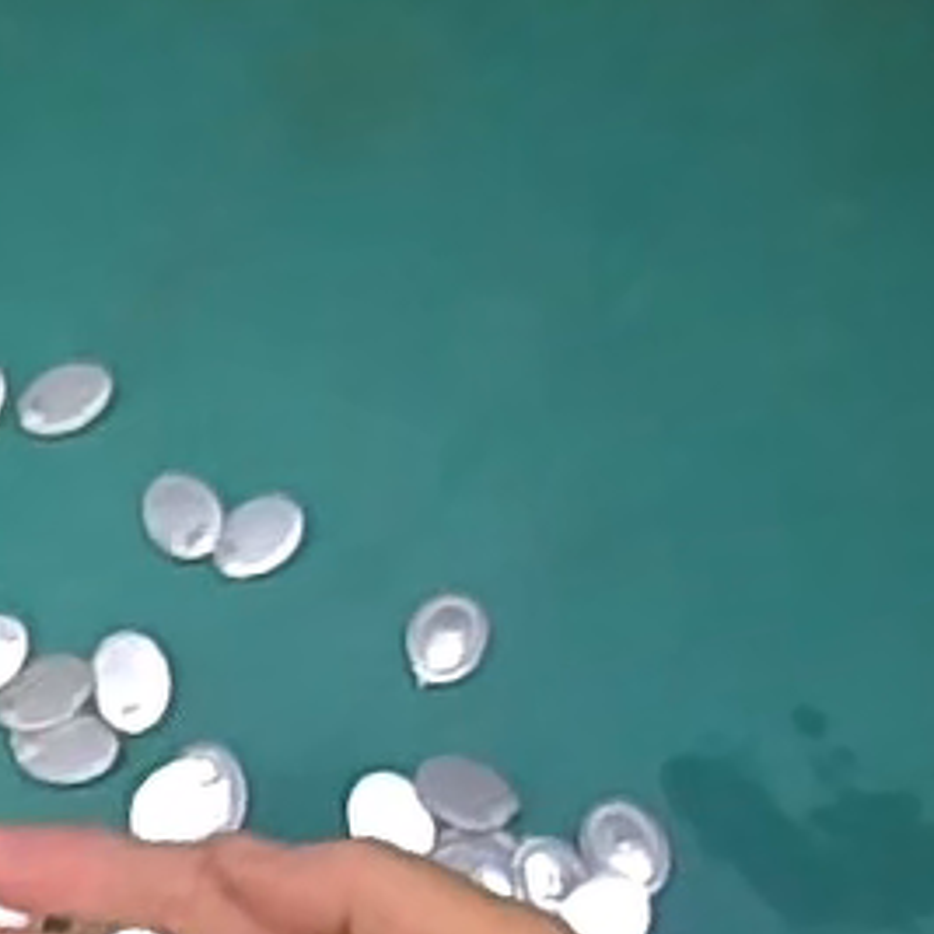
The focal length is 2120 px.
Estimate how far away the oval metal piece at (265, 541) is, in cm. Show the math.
Edge pixels: (218, 538), (304, 538)
Actual size ≈ 1.7 cm
Size in the image = 304 − 218 = 86 px
Distance from the camera = focal length × actual size / size in the image = 2120 × 1.7 / 86 = 41.9 cm
